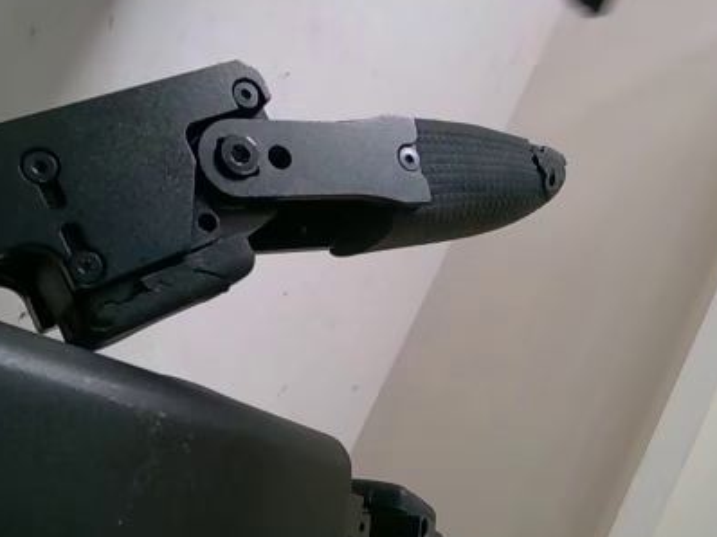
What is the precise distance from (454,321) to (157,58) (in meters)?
0.339

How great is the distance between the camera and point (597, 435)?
1.563 ft

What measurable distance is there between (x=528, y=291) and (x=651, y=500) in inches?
6.64

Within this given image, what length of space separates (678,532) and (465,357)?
8.49 inches

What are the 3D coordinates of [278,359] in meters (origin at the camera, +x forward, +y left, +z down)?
(0.405, 0.046, 0.052)

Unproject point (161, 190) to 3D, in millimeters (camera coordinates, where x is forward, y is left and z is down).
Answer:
(82, 23, -9)

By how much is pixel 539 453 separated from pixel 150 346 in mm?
293

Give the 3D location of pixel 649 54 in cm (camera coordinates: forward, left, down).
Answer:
(55.3, -21.8, -16.1)

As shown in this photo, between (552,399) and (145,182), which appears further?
(552,399)

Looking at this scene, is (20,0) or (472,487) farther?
(472,487)

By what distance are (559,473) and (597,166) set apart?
222 millimetres

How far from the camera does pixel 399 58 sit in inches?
15.86

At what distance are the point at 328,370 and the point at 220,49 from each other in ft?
0.814

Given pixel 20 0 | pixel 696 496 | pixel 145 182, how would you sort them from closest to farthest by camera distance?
1. pixel 145 182
2. pixel 20 0
3. pixel 696 496

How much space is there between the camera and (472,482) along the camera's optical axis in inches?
19.42

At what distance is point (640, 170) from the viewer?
1.730 ft

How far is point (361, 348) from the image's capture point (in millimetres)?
502

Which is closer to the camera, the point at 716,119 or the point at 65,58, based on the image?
the point at 65,58

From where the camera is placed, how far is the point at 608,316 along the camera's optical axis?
50.0 centimetres

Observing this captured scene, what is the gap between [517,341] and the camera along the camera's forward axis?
1.684 ft

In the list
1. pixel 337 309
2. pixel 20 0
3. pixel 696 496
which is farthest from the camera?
pixel 696 496

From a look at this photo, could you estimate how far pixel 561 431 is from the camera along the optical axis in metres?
0.485

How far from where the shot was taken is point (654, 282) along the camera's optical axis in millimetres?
498
